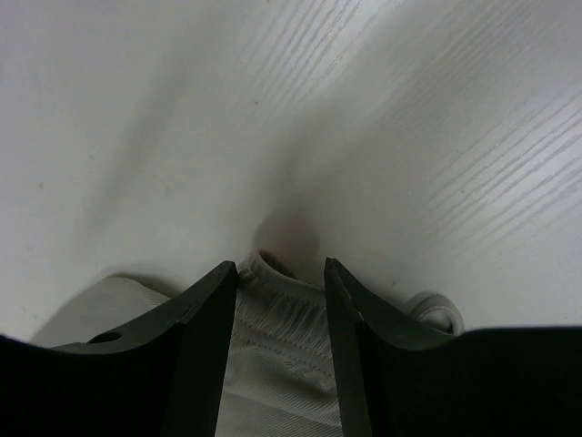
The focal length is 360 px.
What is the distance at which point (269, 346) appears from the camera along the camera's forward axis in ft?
0.523

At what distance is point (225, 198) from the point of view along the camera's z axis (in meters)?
0.166

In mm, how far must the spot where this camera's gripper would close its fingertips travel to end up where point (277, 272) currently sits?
12

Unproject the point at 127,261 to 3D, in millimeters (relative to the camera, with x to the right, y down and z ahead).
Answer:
(-91, 22, 197)

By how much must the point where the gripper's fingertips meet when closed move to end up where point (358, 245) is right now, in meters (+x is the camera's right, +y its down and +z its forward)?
(0.035, -0.008, 0.012)

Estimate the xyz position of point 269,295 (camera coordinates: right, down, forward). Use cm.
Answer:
(-1.0, 3.3, 15.9)

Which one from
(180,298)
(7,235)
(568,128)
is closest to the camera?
(180,298)

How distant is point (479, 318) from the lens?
165 millimetres

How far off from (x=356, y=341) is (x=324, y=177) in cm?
9.3

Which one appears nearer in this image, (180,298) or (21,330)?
(180,298)

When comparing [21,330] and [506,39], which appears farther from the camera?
[21,330]

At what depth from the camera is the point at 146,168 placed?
0.168m

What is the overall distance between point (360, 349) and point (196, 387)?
4.4 centimetres

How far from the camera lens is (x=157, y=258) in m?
0.191

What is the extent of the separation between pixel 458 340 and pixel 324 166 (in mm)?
120

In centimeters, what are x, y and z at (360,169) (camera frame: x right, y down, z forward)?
(2.7, -2.1, 14.6)

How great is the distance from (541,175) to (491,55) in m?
0.048

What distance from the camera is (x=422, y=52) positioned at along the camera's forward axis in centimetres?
12.3

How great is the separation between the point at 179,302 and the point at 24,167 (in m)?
0.146

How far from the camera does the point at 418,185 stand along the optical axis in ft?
0.472

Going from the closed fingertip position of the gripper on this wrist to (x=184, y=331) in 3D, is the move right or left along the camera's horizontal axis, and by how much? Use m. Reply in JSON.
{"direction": "left", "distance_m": 0.018}

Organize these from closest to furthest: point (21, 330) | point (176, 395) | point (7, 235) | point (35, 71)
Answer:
point (176, 395) < point (35, 71) < point (7, 235) < point (21, 330)

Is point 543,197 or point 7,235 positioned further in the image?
point 7,235

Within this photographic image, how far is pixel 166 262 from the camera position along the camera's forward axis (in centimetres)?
19.1

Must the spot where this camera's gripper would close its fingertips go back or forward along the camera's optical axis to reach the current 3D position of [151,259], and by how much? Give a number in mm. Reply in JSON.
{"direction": "forward", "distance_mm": 43}

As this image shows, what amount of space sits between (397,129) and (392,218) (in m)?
0.037

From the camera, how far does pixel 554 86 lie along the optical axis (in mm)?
119
